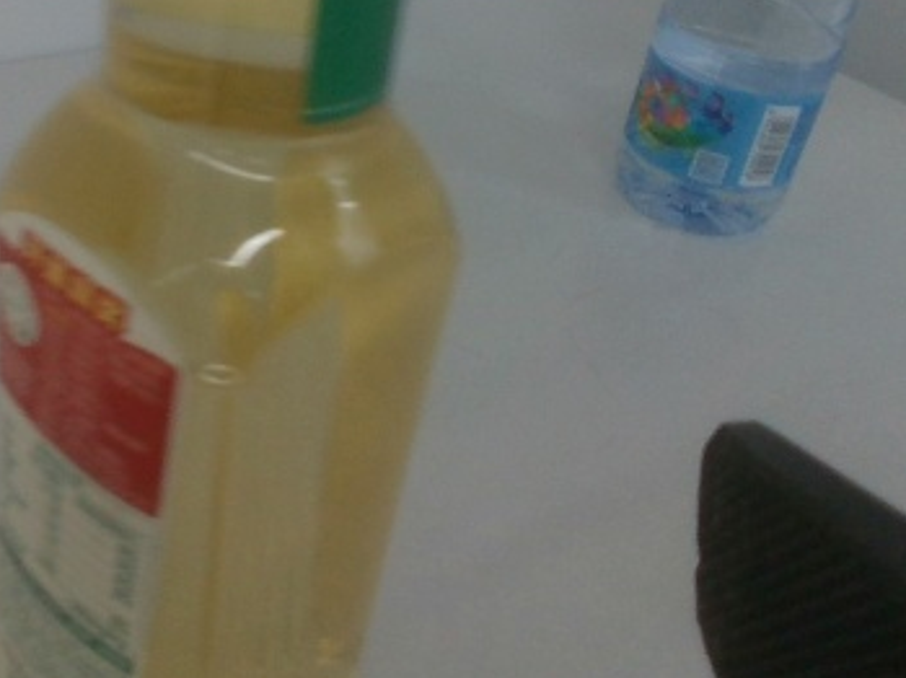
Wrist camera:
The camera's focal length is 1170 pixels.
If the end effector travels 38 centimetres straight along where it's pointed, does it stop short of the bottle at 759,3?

No.

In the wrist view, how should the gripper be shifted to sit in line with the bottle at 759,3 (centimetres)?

Right by 15 centimetres, then up by 0 centimetres.

